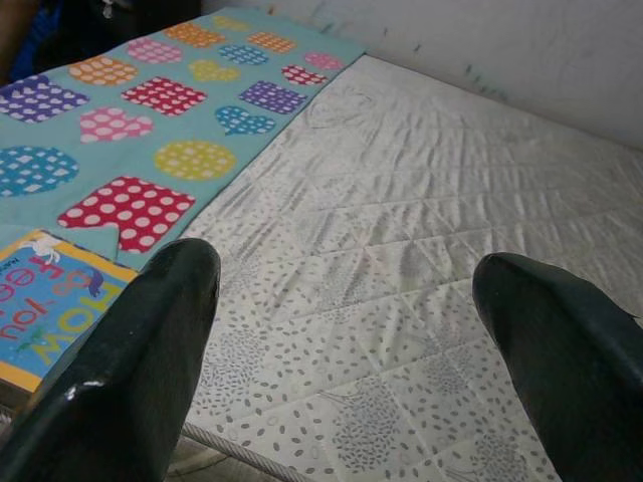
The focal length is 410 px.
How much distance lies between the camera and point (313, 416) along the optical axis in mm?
418

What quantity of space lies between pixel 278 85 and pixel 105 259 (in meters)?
0.670

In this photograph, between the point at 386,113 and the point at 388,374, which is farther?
the point at 386,113

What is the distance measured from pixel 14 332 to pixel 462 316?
523 millimetres

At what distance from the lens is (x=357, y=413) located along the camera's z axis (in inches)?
16.96

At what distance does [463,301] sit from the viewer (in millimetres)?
594

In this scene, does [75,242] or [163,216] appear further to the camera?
[163,216]

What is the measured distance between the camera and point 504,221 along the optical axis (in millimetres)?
789

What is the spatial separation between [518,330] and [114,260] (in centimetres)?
51.3

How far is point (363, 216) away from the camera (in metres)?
0.690

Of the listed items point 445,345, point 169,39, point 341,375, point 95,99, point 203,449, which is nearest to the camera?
point 203,449

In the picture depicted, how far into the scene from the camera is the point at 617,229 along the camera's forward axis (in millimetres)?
886

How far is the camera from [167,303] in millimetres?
69

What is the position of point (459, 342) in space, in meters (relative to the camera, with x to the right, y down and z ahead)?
(0.173, 0.130, 0.534)

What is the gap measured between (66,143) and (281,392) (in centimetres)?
54.1

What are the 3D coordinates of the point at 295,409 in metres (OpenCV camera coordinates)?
(-0.031, 0.170, 0.419)

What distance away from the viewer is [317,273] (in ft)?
1.862

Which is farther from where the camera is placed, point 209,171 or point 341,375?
point 209,171

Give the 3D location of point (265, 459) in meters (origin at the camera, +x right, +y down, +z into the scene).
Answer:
(-0.056, 0.200, 0.378)

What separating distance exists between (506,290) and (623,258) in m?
0.895

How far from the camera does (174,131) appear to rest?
2.478 ft

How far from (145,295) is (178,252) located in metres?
0.019

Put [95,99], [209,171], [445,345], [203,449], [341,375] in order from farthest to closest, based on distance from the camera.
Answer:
[95,99] → [209,171] → [445,345] → [341,375] → [203,449]
